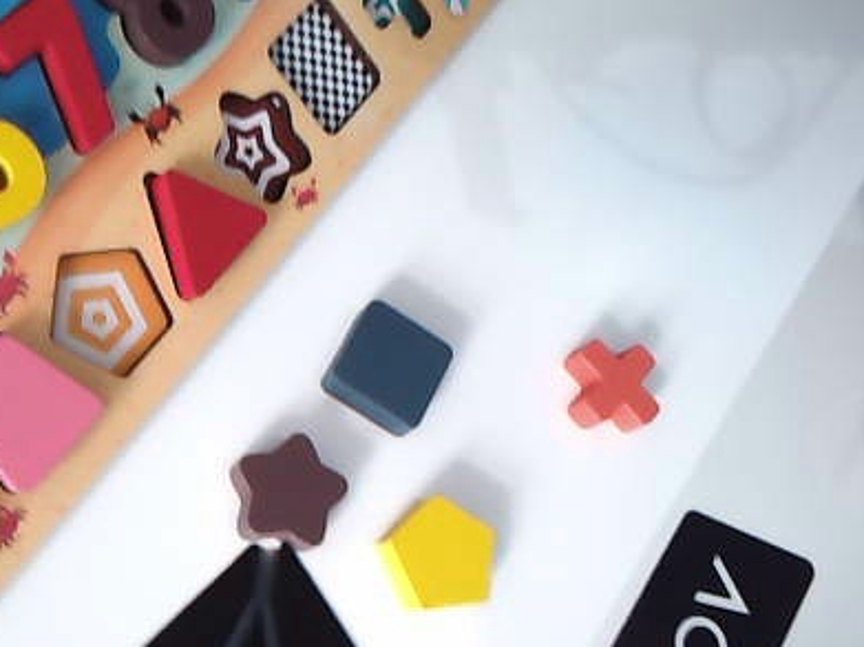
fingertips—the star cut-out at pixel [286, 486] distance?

153 mm

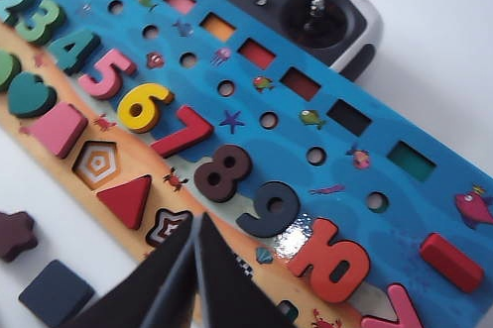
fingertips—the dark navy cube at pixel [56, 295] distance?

180 mm

